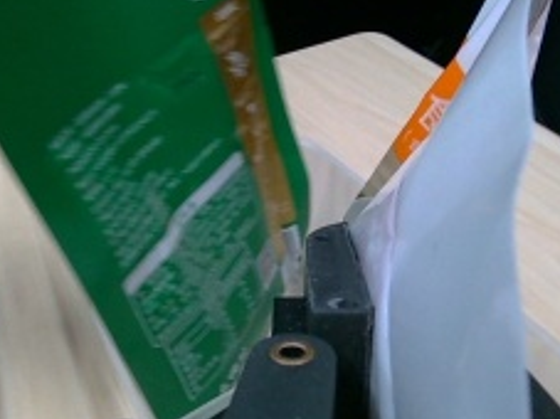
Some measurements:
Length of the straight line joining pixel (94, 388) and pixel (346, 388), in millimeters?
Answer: 260 mm
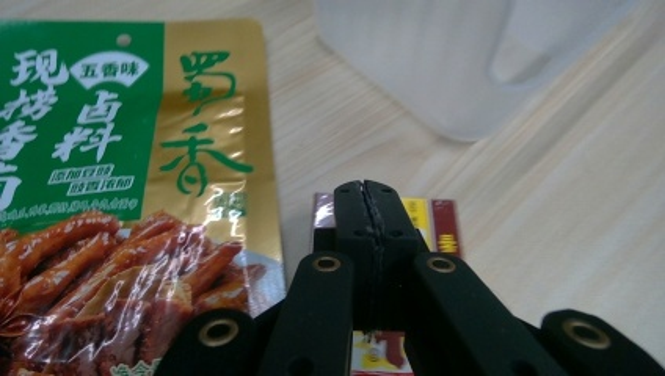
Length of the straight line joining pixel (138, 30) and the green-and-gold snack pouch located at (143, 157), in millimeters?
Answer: 92 mm
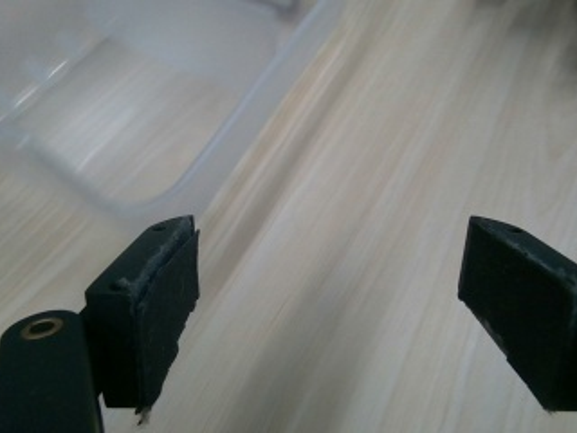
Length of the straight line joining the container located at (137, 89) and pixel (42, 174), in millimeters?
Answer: 72 mm
